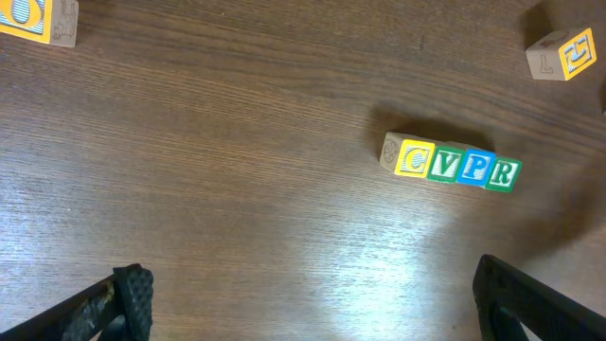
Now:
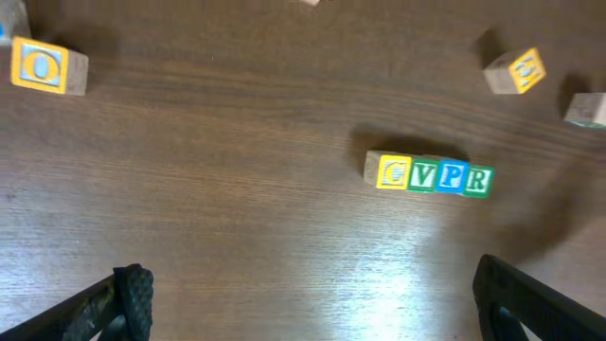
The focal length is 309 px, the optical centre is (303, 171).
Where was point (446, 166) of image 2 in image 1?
[471, 156]
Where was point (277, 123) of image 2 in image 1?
[291, 95]
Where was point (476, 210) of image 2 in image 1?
[495, 204]
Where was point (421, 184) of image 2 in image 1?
[443, 173]
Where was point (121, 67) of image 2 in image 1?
[117, 17]
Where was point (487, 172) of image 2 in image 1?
[514, 166]
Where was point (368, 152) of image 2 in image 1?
[388, 135]
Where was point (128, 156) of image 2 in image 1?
[123, 121]
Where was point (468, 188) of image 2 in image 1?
[491, 181]
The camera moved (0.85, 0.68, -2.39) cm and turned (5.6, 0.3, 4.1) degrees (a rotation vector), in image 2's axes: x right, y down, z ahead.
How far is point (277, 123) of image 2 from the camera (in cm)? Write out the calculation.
Same point in image 1: (291, 95)
Lens distortion: small
Corrected for the turn = (291, 95) rotated by (-5.6, -0.3, -4.1) degrees = (285, 127)
Shift in x = 285 − 277 = 8 px, too small to triangulate
Depth by eye ≈ 27.1 cm
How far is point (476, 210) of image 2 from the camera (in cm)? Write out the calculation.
Same point in image 1: (495, 204)
Lens distortion: small
Corrected for the turn = (495, 204) rotated by (-5.6, -0.3, -4.1) degrees = (498, 221)
Shift in x = 498 − 476 = 22 px
Pixels from centre = 498 − 303 = 195 px
Depth = (focal length × move right − pixels from centre × move ahead) ÷ shift = (309 × 0.85 − 195 × (-2.39)) ÷ 22 = (262.65 − (-466.05)) ÷ 22 = 728.7 ÷ 22 = 33.1 cm
